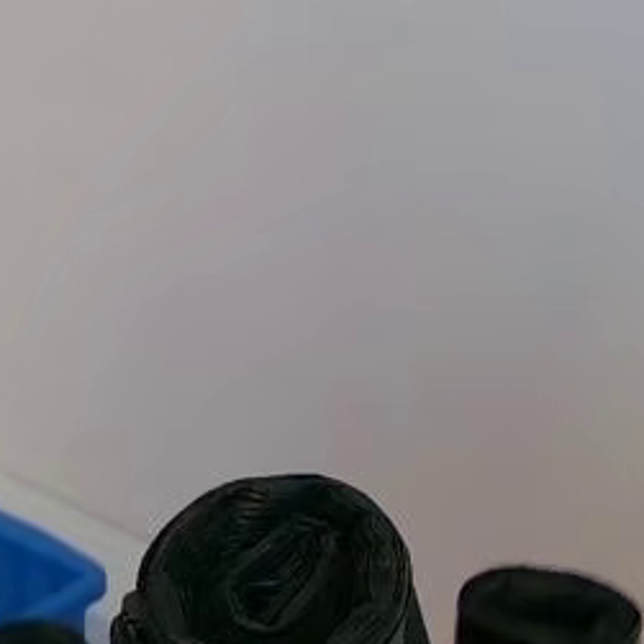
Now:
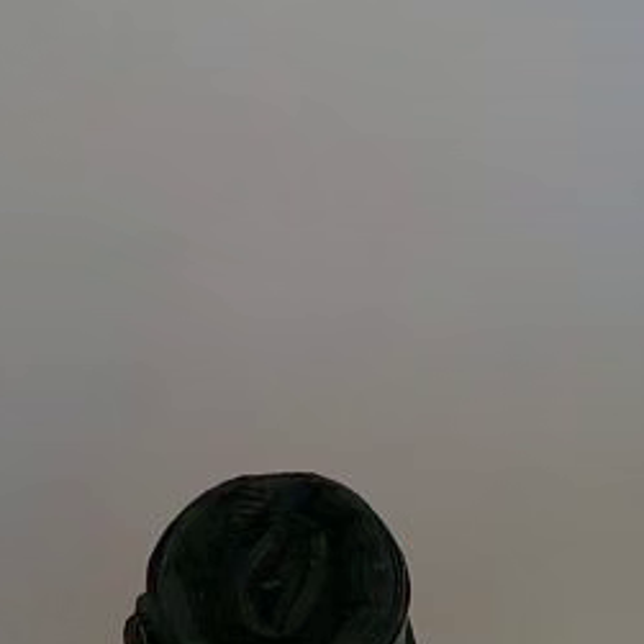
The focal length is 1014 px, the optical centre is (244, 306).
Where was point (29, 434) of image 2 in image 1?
[463, 295]
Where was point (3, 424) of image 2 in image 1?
[432, 282]
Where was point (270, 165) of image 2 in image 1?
out of view
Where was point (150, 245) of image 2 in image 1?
[642, 46]
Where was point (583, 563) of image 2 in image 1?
out of view
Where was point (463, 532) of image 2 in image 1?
out of view
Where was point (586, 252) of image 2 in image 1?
out of view
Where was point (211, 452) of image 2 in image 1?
out of view
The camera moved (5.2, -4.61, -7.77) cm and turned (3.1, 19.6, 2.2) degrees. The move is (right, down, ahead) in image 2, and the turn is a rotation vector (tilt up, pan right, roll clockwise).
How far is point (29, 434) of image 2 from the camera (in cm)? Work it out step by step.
Same point in image 1: (463, 295)
Lens distortion: small
Without the rotation = (463, 295) rotated by (-3.1, -19.6, -2.2) degrees = (113, 349)
Disparity in y = 349 - 434 = -85 px
Pixels from centre = 349 - 306 = 43 px
Depth = (focal length · move down - pixels from centre · move ahead) / disparity = (1014 · (-4.61) - 43 · (-7.77)) / (-85) = (-4674.54 - (-334.11)) / (-85) = -4340.43 / (-85) = 51.1 cm
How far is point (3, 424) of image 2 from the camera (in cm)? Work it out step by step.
Same point in image 1: (432, 282)
Lens distortion: small
Without the rotation = (432, 282) rotated by (-3.1, -19.6, -2.2) degrees = (82, 337)
Disparity in y = 337 - 424 = -87 px
Pixels from centre = 337 - 306 = 31 px
Depth = (focal length · move down - pixels from centre · move ahead) / disparity = (1014 · (-4.61) - 31 · (-7.77)) / (-87) = (-4674.54 - (-240.87)) / (-87) = -4433.67 / (-87) = 51.0 cm
